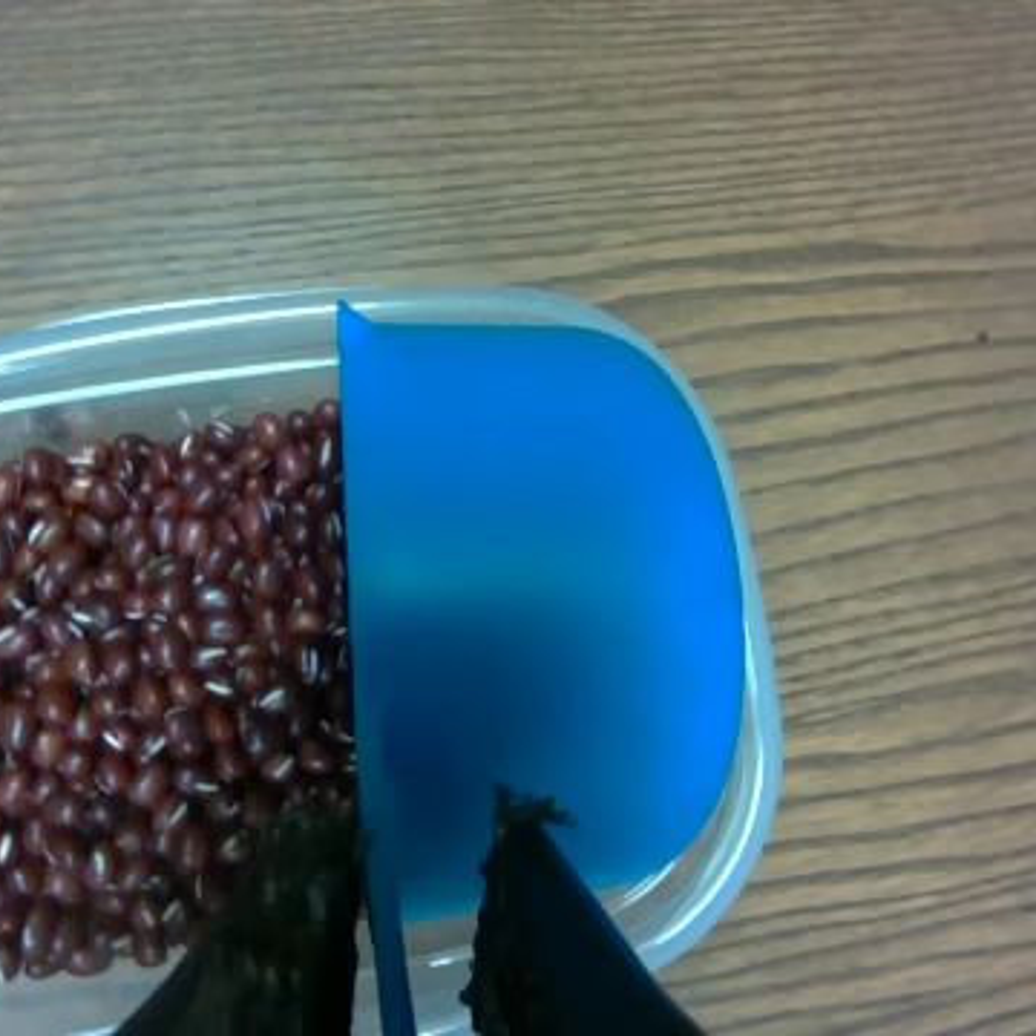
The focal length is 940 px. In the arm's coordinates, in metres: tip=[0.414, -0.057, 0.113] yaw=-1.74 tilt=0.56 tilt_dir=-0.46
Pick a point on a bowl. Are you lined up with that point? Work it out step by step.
Bowl: at (156, 369)
Going straight down, the gripper lands at: (424, 846)
Gap right in the picture ≈ -0.035 m
Gap up in the picture ≈ 0.063 m
Picture right, in the arm's axes = (cos(yaw), sin(yaw)) = (cos(-1.74), sin(-1.74)) = (-0.168, -0.986)
Picture up, in the arm's axes = (-sin(yaw), cos(yaw)) = (0.986, -0.168)
Move = gap right × picture right + gap up × picture up = -0.035 × (-0.168, -0.986) + 0.063 × (0.986, -0.168) = (0.068, 0.024) m
New position = tip + move = (0.414, -0.057) + (0.068, 0.024) = (0.482, -0.033) m
Length of the move = √(0.068² + 0.024²) = 0.072 m
Lined up (within 0.02 m)? 0.072 ≥ 0.02, so no
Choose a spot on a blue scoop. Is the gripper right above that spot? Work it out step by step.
Blue scoop: at (545, 565)
Going straight down, the gripper lands at: (424, 846)
Gap right in the picture ≈ 0.014 m
Gap up in the picture ≈ 0.031 m
Picture right, in the arm's axes = (cos(yaw), sin(yaw)) = (cos(-1.74), sin(-1.74)) = (-0.168, -0.986)
Picture up, in the arm's axes = (-sin(yaw), cos(yaw)) = (0.986, -0.168)
Move = gap right × picture right + gap up × picture up = 0.014 × (-0.168, -0.986) + 0.031 × (0.986, -0.168) = (0.028, -0.019) m
New position = tip + move = (0.414, -0.057) + (0.028, -0.019) = (0.442, -0.076) m
Length of the move = √(0.028² + (-0.019)²) = 0.034 m
Lined up (within 0.02 m)? 0.034 ≥ 0.02, so no
